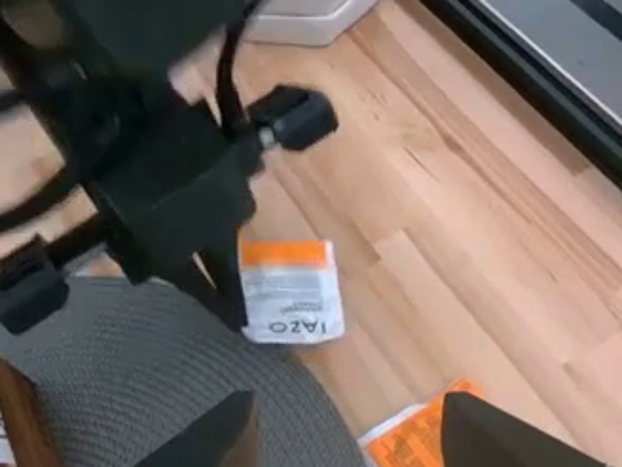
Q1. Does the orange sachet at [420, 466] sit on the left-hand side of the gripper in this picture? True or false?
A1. False

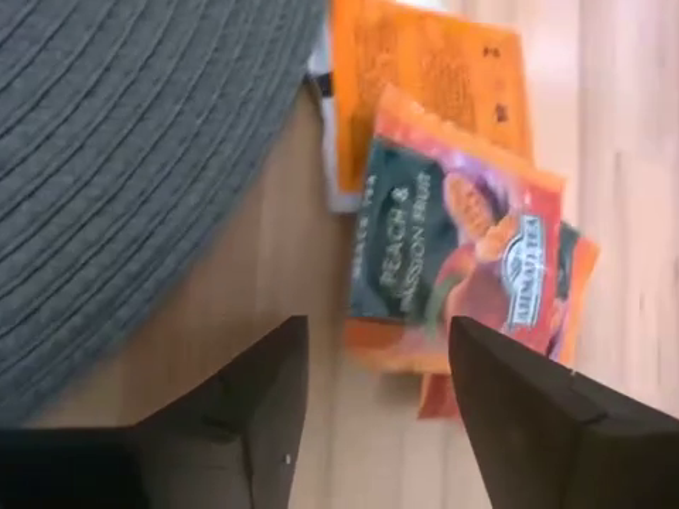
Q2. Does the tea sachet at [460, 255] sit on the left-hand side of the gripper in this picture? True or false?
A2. False

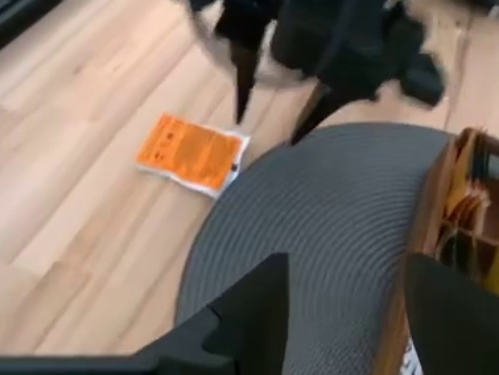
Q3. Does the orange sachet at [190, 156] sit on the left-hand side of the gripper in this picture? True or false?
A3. True

